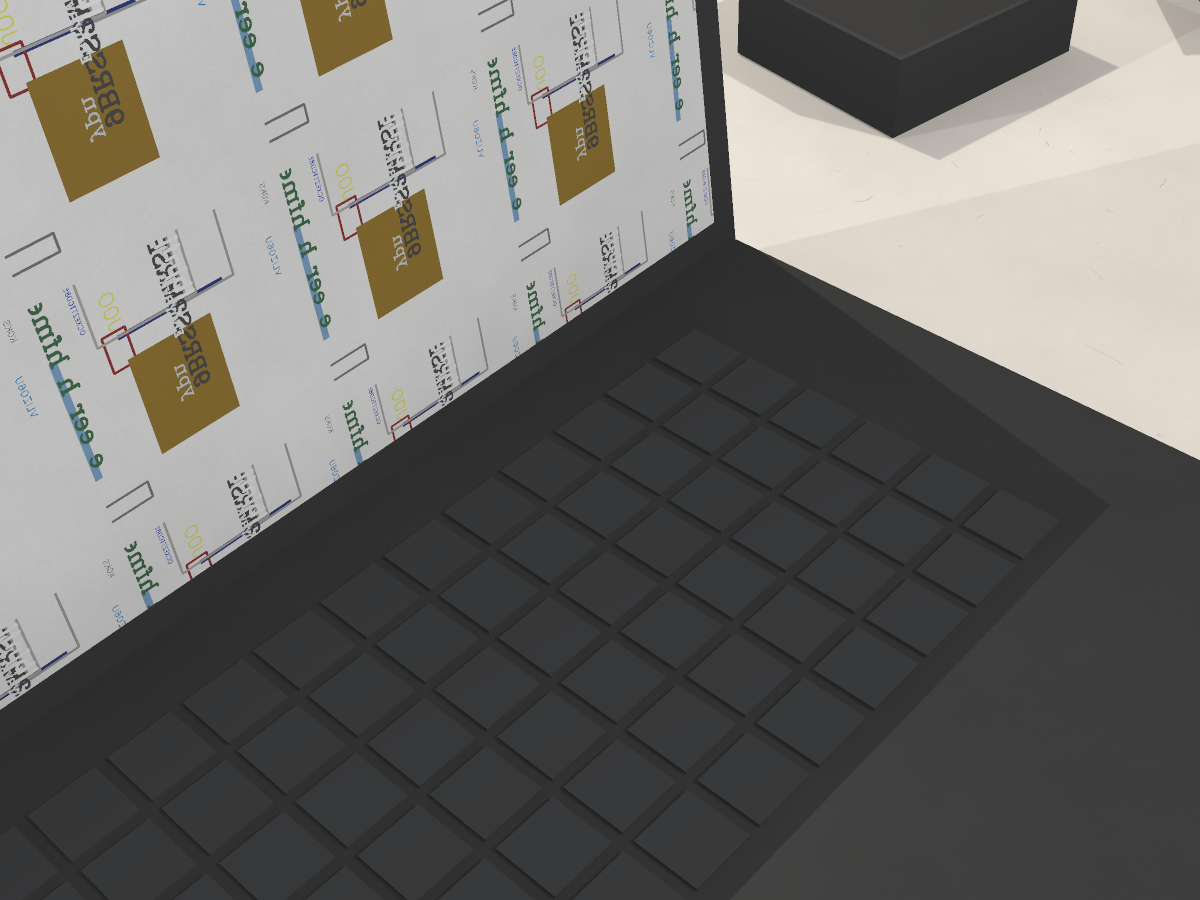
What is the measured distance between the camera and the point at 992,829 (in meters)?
0.31

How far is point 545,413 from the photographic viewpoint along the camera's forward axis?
405 mm

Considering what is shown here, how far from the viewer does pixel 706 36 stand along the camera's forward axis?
1.377ft

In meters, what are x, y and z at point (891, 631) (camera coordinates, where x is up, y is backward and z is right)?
(-0.039, -0.346, 0.063)

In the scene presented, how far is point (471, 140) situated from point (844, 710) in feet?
0.51

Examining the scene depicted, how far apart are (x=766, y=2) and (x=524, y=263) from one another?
18.9 cm

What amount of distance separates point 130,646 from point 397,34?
5.73 inches

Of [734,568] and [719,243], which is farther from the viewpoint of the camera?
[719,243]

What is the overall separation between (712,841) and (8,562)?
15.0cm

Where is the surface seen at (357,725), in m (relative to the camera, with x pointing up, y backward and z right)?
(-0.058, -0.333, -0.051)

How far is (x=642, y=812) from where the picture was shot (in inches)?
12.37

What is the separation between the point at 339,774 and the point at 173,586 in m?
0.06

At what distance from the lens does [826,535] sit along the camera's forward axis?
369mm

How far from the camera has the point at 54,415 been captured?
314 millimetres

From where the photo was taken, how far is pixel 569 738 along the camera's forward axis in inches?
12.93

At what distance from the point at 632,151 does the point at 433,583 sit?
128mm

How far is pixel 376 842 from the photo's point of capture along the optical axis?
1.022 feet

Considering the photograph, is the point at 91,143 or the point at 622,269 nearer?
the point at 91,143

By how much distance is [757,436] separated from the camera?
0.39 meters

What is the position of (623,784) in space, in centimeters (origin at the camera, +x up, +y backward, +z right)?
(-6.7, -31.9, 0.5)

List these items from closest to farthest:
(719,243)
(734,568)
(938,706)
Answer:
(938,706)
(734,568)
(719,243)

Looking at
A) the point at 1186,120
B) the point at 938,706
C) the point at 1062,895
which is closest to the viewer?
the point at 1062,895

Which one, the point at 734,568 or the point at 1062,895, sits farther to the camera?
the point at 734,568
